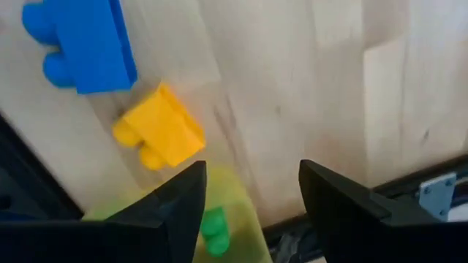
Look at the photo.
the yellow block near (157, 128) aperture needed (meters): 0.055
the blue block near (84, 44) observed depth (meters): 0.159
